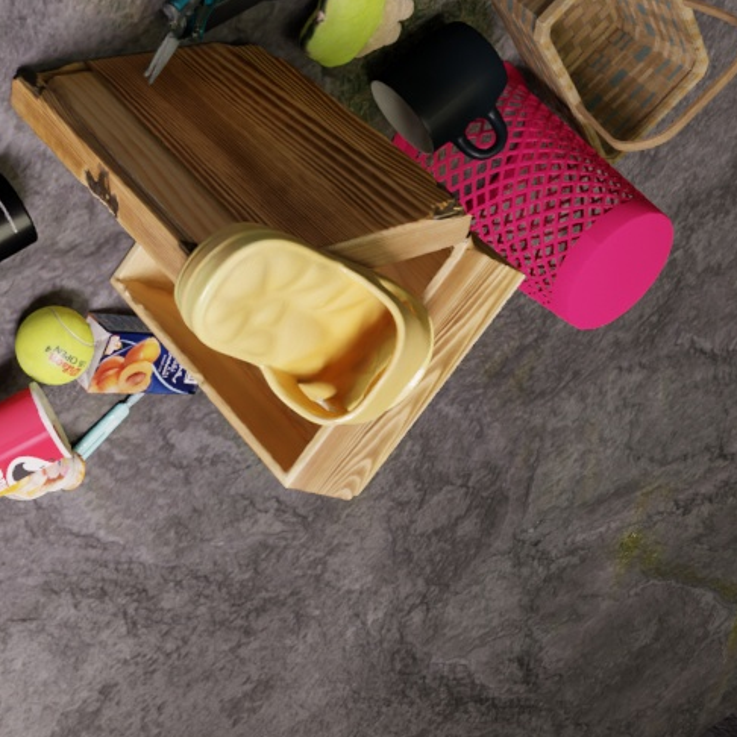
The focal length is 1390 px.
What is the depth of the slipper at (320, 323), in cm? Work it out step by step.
Opposite edges: (201, 242), (408, 395)
Physical size across the view ~ 16.3 cm
Size in the image = sqrt((408 - 201)**2 + (395 - 242)**2) = 257 px
Depth = focal length * physical size / size in the image = 1390 * 16.3 / 257 = 88.2 cm
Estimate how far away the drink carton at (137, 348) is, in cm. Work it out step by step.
Opposite edges: (77, 380), (196, 380)
Physical size across the view ~ 10.7 cm
Size in the image = 196 - 77 = 119 px
Depth = focal length * physical size / size in the image = 1390 * 10.7 / 119 = 125.0 cm
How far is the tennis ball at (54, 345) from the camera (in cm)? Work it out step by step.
Opposite edges: (14, 345), (94, 345)
Physical size across the view ~ 6.7 cm
Size in the image = 94 - 14 = 80 px
Depth = focal length * physical size / size in the image = 1390 * 6.7 / 80 = 116.4 cm
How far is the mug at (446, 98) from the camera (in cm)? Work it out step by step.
Opposite edges: (436, 23), (436, 150)
Physical size across the view ~ 11.4 cm
Size in the image = 150 - 23 = 127 px
Depth = focal length * physical size / size in the image = 1390 * 11.4 / 127 = 124.8 cm
